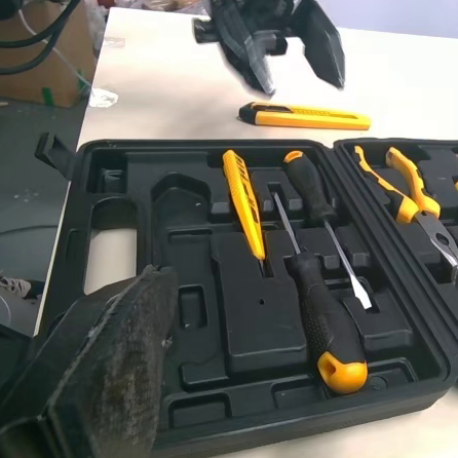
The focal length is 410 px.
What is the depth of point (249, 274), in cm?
22.9
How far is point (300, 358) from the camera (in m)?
0.198
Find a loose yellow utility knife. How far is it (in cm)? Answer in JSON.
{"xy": [304, 116], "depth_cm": 42.5}
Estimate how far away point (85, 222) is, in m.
0.235
